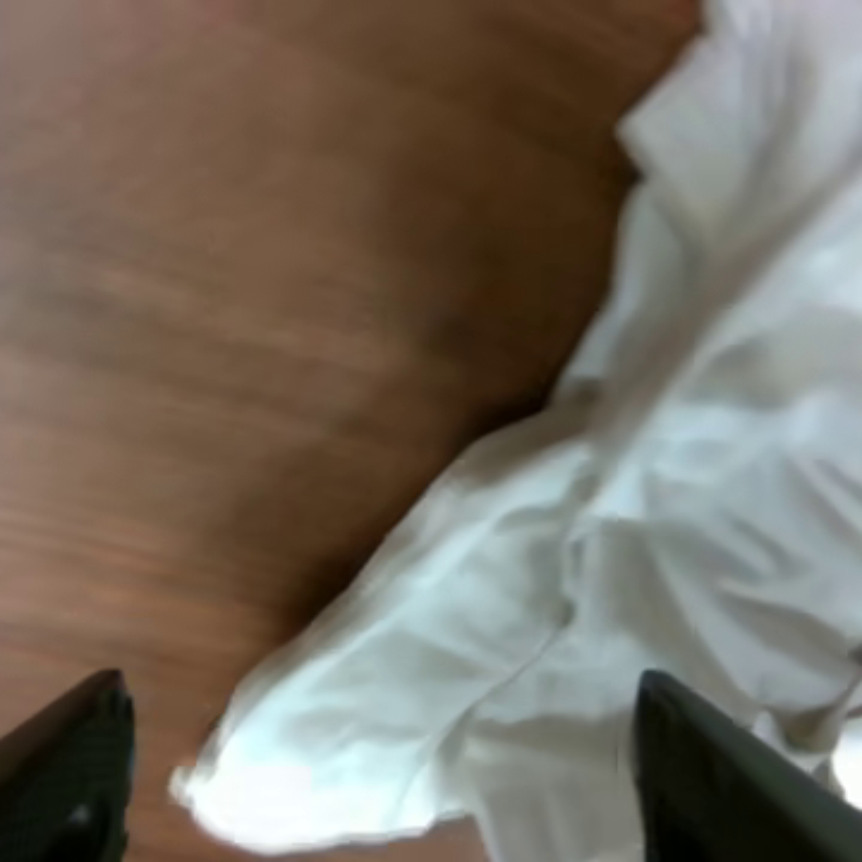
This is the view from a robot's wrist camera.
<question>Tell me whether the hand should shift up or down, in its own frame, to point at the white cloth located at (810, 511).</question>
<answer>Down.</answer>
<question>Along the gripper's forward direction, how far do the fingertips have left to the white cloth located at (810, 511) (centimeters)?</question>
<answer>8.6 centimetres.</answer>
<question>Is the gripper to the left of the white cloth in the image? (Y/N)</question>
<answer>Y.</answer>
